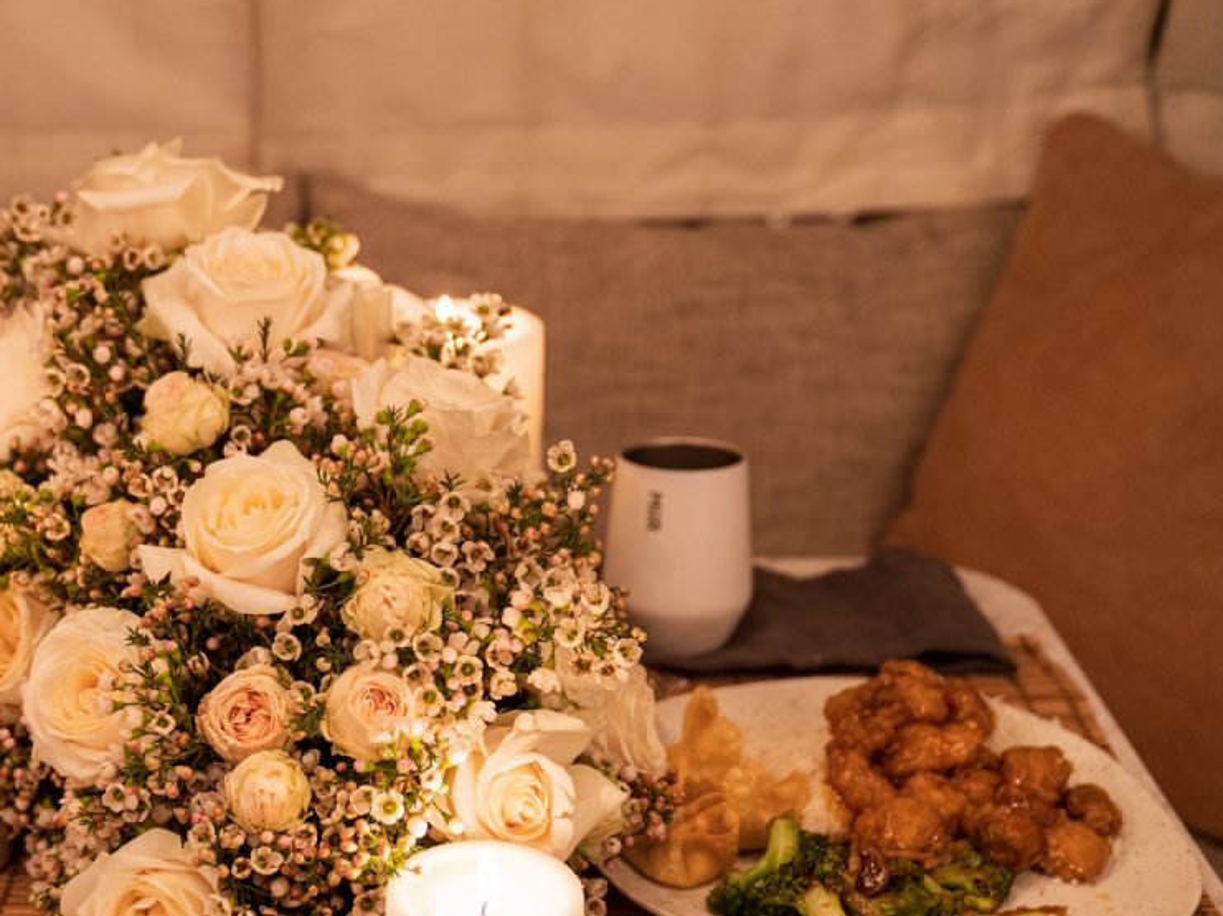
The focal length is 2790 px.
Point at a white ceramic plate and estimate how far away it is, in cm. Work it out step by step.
Position in the image: (1093, 908)
Endpoints: (618, 860), (1195, 893)
Size in pixels = sqrt((1195 - 618)^2 + (893 - 860)^2) = 578 px
Actual size ≈ 25.3 cm
Depth = focal length * actual size / size in pixels = 2790 * 25.3 / 578 = 122.1 cm
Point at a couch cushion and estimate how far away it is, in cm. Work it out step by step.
Position in the image: (727, 334)
Endpoints: (311, 203), (946, 388)
Size in pixels = sqrt((946 - 311)^2 + (388 - 203)^2) = 661 px
Actual size ≈ 43.7 cm
Depth = focal length * actual size / size in pixels = 2790 * 43.7 / 661 = 184.5 cm
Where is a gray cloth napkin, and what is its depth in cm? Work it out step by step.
Position in the image: (857, 624)
Endpoints: (654, 662), (984, 616)
Size in pixels = sqrt((984 - 654)^2 + (662 - 616)^2) = 333 px
Actual size ≈ 17.7 cm
Depth = focal length * actual size / size in pixels = 2790 * 17.7 / 333 = 148.3 cm
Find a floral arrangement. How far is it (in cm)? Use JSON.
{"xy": [254, 596], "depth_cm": 112.5}
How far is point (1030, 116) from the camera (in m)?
1.899
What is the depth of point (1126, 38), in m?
1.883
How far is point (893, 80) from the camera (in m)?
1.889
